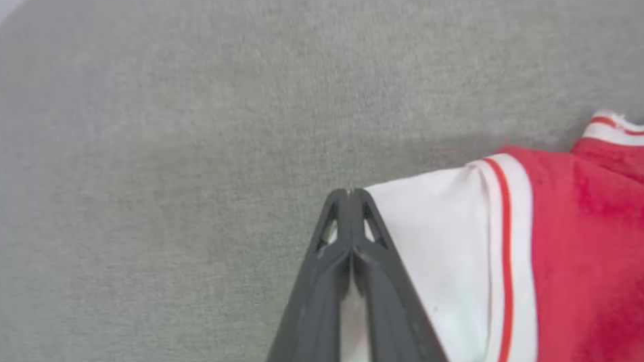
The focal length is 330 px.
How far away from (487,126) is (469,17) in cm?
7.3

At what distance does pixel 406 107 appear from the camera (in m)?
0.19

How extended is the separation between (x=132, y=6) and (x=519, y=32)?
0.26 m

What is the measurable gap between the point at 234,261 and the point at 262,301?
2.6cm

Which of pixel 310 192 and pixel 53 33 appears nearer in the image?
pixel 310 192

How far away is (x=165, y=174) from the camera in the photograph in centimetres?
20.6

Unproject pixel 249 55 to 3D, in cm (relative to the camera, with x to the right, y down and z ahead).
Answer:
(-4.6, -8.0, 20.8)

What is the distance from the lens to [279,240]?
0.617ft

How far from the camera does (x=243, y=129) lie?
20.1 cm

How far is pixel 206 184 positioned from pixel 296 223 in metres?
0.06

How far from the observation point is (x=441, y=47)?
19.0 centimetres

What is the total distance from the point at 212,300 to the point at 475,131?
173mm

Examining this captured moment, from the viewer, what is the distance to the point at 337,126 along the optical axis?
0.630ft

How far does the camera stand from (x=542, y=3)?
18.6 centimetres

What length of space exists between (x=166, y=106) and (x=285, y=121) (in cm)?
7.8

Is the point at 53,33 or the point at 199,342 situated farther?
the point at 53,33

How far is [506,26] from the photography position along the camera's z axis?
0.19 meters

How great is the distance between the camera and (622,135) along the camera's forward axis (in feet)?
0.54

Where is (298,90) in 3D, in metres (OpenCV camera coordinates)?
(-0.014, -0.055, 0.199)

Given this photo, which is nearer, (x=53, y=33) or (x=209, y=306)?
(x=209, y=306)

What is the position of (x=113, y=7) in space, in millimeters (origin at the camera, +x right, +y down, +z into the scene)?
(-148, -123, 232)
